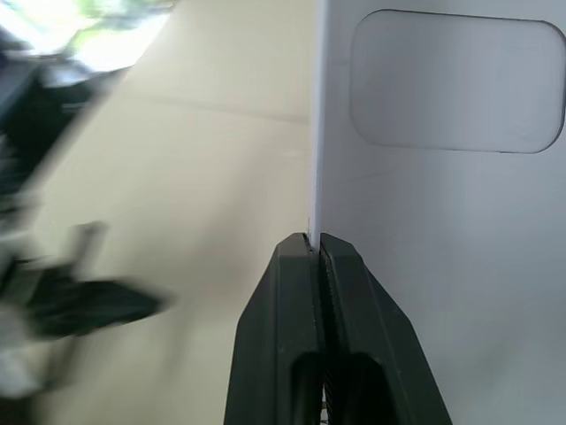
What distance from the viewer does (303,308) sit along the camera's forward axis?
0.065 meters

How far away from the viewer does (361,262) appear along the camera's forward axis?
75 millimetres

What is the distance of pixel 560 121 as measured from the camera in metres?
0.139

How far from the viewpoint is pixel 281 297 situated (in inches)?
2.65

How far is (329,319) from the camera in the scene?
6.8 cm

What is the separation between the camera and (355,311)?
6.5cm

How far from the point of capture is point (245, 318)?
0.066 metres

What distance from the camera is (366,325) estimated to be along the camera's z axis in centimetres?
6.3

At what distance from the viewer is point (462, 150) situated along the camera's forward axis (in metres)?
0.135
